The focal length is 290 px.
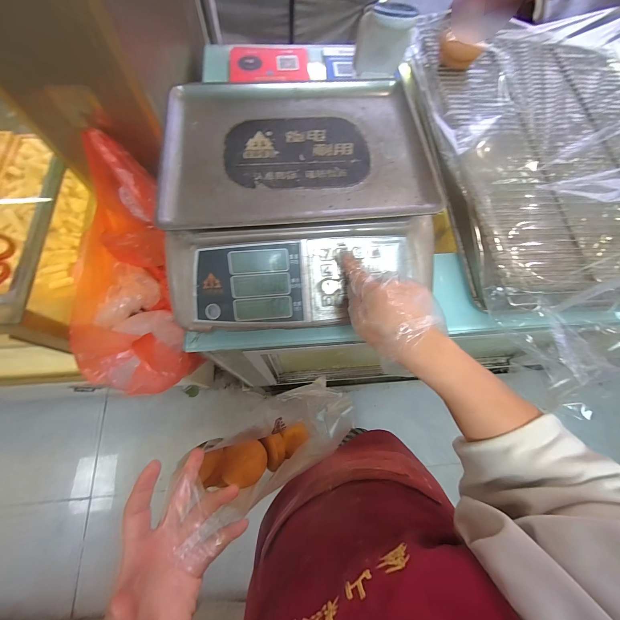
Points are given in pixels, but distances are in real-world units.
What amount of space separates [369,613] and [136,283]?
55.5cm

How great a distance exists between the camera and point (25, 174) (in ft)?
2.177

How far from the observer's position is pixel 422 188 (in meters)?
0.353

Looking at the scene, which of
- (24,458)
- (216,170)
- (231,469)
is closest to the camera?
(216,170)

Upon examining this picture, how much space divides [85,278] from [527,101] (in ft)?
2.650

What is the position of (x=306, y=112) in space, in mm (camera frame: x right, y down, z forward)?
(-4, -278, 400)

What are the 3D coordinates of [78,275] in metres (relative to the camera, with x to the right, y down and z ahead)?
(-0.367, -0.055, 0.452)

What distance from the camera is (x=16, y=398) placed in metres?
1.078

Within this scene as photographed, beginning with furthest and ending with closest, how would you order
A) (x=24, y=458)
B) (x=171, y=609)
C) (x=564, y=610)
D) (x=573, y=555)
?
1. (x=24, y=458)
2. (x=171, y=609)
3. (x=573, y=555)
4. (x=564, y=610)

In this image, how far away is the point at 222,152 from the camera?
36.5 cm

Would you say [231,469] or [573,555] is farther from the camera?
[231,469]

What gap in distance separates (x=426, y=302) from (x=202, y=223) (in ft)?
0.852

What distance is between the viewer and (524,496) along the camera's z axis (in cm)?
26.5

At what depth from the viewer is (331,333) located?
15.73 inches

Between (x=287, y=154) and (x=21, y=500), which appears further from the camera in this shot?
(x=21, y=500)

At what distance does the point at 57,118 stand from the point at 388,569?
0.660 m

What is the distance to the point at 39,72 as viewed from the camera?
0.379 meters

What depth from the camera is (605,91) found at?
0.503 meters

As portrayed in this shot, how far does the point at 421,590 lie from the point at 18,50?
71.7cm

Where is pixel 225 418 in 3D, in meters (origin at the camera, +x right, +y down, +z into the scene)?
(-0.382, 0.487, 1.285)

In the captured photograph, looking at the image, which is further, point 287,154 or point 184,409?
point 184,409

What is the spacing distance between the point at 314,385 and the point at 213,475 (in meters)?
0.221

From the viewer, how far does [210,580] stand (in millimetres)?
1012
